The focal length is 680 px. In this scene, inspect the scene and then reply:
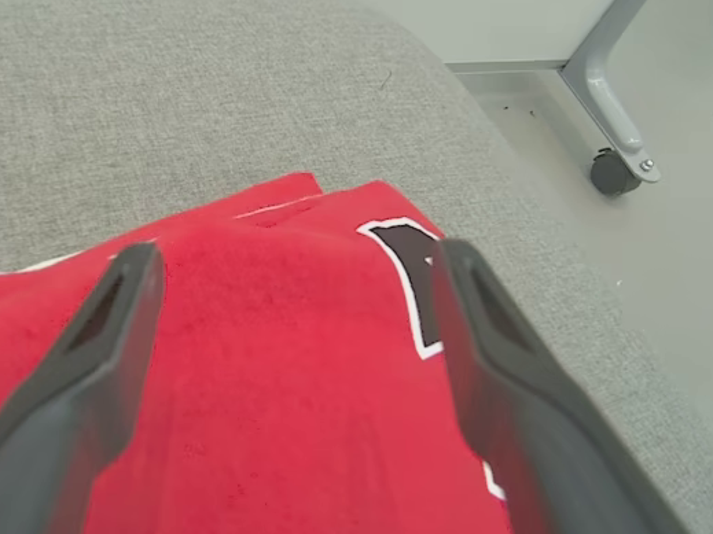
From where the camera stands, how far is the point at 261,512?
0.149m

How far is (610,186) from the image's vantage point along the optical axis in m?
0.968

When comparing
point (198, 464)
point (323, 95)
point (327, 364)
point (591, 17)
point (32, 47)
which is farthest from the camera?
point (591, 17)

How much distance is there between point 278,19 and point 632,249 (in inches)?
30.99

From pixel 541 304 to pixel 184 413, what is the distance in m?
0.177

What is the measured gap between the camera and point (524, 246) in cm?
30.7

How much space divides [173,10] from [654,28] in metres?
1.268

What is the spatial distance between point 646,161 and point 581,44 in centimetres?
17.5

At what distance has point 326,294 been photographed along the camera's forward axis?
0.590ft

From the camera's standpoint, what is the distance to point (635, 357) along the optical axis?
0.298 meters

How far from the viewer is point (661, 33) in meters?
1.338

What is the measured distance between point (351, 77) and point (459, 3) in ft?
1.644

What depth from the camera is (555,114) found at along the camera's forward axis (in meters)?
1.029

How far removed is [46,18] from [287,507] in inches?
9.50

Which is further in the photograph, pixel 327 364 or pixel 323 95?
pixel 323 95

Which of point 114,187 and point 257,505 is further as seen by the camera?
point 114,187

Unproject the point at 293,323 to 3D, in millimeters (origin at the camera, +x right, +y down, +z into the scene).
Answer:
(-16, 14, 173)

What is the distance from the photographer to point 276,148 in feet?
0.906

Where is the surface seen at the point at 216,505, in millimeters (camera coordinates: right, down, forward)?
(-30, 51, 146)

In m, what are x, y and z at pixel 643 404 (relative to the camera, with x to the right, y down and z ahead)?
(0.110, 0.052, 0.283)

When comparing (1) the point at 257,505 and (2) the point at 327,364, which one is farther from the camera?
(2) the point at 327,364

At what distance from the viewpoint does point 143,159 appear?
0.817 feet

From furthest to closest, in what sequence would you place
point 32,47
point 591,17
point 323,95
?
point 591,17 → point 323,95 → point 32,47
